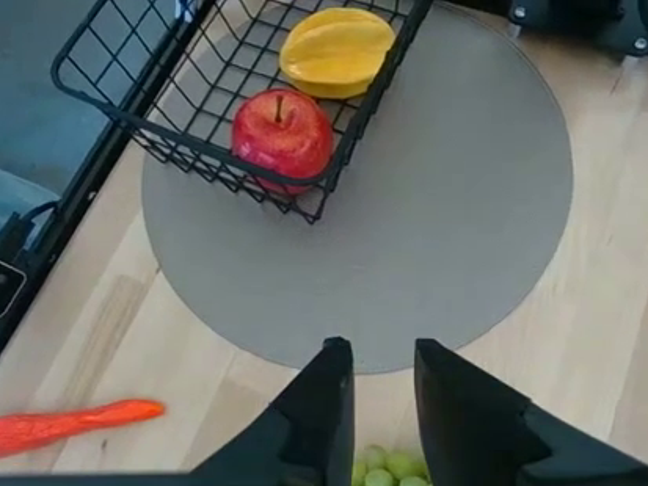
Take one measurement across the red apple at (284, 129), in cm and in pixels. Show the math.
Real span ≈ 6.4 cm
Opposite edges: (270, 168), (299, 92)
Apparent span = √((299 - 270)² + (168 - 92)²) = 81 px
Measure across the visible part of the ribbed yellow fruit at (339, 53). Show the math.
Real span ≈ 8.1 cm
Opposite edges: (293, 29), (376, 73)
Apparent span = √((376 - 293)² + (73 - 29)²) = 94 px
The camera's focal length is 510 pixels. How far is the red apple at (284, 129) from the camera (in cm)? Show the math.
Depth = focal length · real span / apparent span = 510 · 6.4 / 81 = 40.3 cm
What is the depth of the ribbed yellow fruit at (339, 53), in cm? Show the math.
Depth = focal length · real span / apparent span = 510 · 8.1 / 94 = 43.9 cm
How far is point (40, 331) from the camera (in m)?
0.427
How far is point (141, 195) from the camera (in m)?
0.460
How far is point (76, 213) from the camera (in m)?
0.456
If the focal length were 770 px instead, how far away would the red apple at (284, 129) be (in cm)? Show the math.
Depth = focal length · real span / apparent span = 770 · 6.4 / 81 = 60.8 cm
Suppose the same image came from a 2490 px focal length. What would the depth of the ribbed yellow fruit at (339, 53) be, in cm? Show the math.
Depth = focal length · real span / apparent span = 2490 · 8.1 / 94 = 214.6 cm
